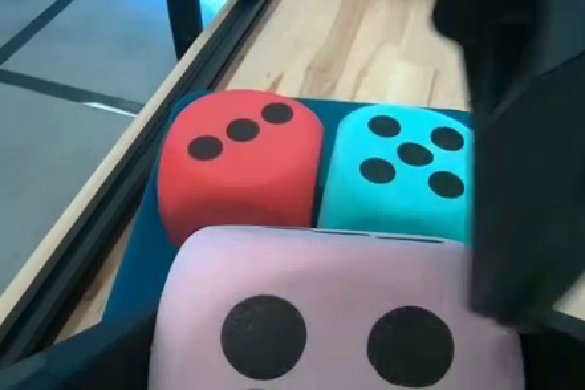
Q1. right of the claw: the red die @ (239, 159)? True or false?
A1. false

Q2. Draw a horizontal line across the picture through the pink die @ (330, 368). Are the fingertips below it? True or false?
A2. False.

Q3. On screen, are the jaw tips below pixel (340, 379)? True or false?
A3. False.

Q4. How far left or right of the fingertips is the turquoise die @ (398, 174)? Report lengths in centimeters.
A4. My estimate is 3.7 cm to the right.

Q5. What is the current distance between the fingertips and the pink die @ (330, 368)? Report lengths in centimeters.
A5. 2.9 cm from the fingertips.

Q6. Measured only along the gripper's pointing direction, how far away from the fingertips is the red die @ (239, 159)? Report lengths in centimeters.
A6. 10.9 cm from the fingertips.

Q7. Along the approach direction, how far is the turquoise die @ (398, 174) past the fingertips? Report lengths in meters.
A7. About 0.105 m, forward only.

